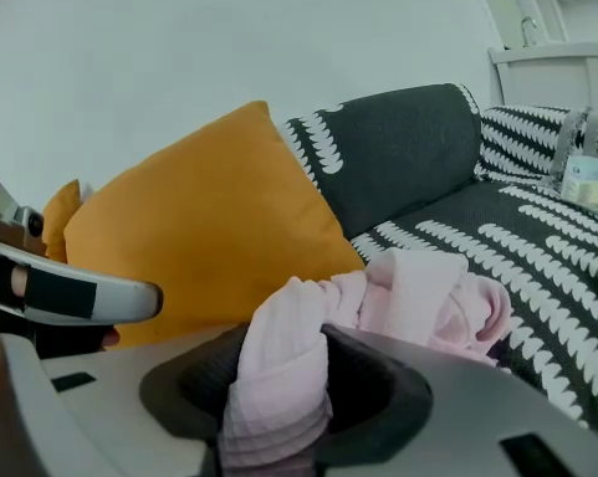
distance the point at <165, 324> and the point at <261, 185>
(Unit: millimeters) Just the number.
215
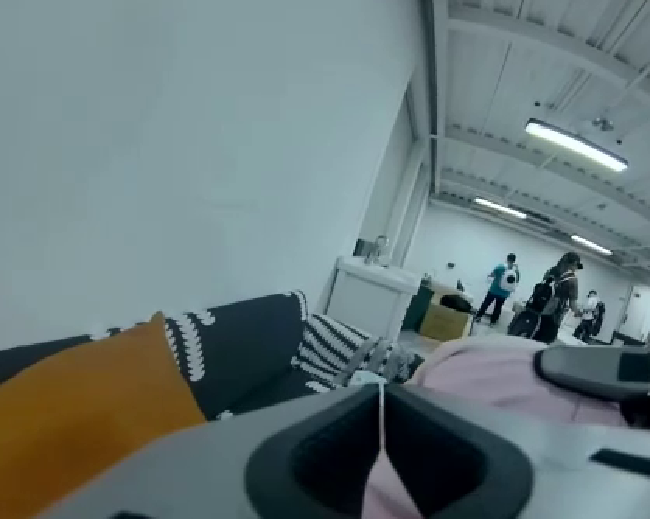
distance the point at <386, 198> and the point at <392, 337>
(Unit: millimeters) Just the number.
1768
